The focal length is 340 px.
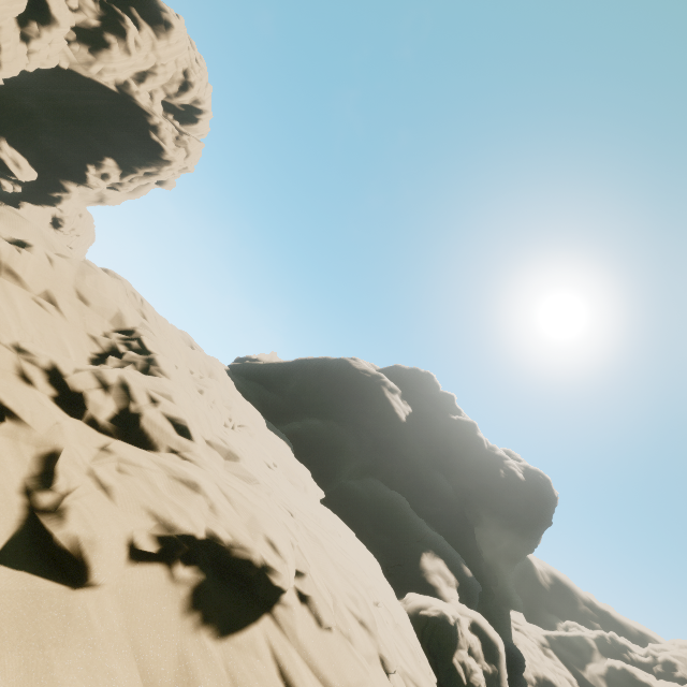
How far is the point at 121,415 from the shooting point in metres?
9.41

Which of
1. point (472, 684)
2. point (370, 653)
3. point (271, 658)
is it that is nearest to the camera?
point (271, 658)

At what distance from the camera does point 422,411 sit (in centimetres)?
5378

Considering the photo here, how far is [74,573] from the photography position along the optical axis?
5465 mm

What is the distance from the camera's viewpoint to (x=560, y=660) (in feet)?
169

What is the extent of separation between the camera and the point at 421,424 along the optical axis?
165 ft

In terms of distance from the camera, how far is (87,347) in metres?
11.4

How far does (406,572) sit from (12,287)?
31641 mm

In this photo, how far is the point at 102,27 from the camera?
38.1 metres

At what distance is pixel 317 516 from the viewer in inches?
553

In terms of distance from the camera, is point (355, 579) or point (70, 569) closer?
point (70, 569)

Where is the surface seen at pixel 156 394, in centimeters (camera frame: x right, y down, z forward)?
(-585, 159, 1073)

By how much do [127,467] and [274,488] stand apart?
20.2 ft

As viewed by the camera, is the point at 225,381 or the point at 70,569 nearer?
the point at 70,569

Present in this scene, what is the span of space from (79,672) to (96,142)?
2550 inches

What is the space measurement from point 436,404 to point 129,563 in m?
57.3

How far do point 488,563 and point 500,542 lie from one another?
3599 millimetres

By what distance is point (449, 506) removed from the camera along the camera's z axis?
43.4m

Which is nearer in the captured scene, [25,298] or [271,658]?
[271,658]

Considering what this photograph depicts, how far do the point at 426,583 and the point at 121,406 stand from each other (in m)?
27.7

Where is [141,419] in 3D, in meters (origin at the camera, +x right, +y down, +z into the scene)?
(-5.64, 2.11, 9.57)

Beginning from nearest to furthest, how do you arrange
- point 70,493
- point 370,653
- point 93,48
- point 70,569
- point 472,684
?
point 70,569
point 70,493
point 370,653
point 472,684
point 93,48

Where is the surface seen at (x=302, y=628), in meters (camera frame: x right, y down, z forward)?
(-0.97, 6.71, 8.09)
